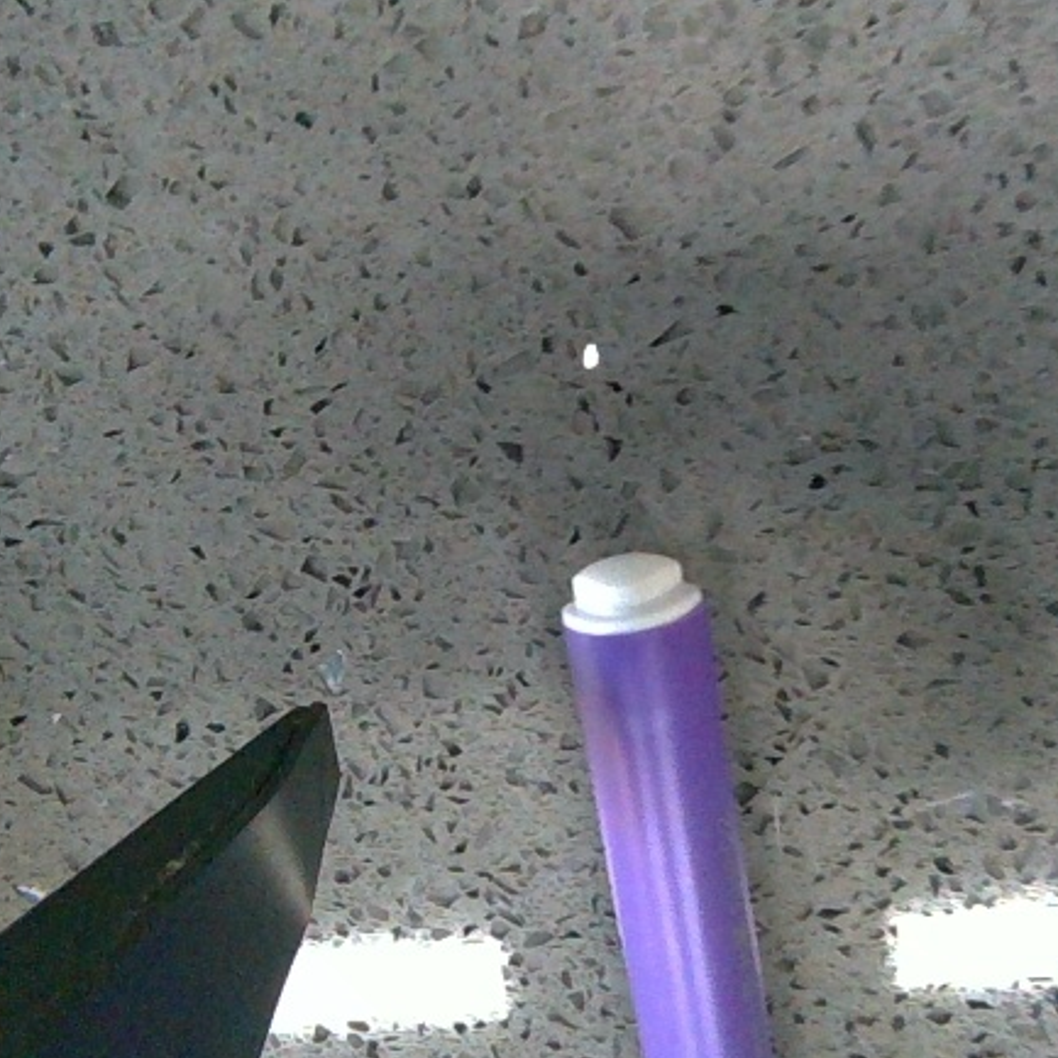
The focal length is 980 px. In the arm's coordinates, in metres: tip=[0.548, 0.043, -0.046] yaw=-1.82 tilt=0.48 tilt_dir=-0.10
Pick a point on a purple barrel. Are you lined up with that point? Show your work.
Purple barrel: pixel (638, 629)
Going straight down, the gripper lands at: (709, 737)
Gap right in the image: about -0.007 m
Gap up in the image: about 0.013 m
Image right, in the arm's axes = (cos(yaw), sin(yaw)) = (cos(-1.82), sin(-1.82)) = (-0.247, -0.969)
Image up, in the arm's axes = (-sin(yaw), cos(yaw)) = (0.969, -0.247)
Move = gap right * image right + gap up * image up = -0.007 * (-0.247, -0.969) + 0.013 * (0.969, -0.247) = (0.014, 0.004) m
Target = tip + move = (0.548, 0.043) + (0.014, 0.004) = (0.562, 0.047) m
Distance to move = sqrt(0.014^2 + 0.004^2) = 0.015 m
Lined up (within 0.02 m)? 0.015 < 0.02, so yes
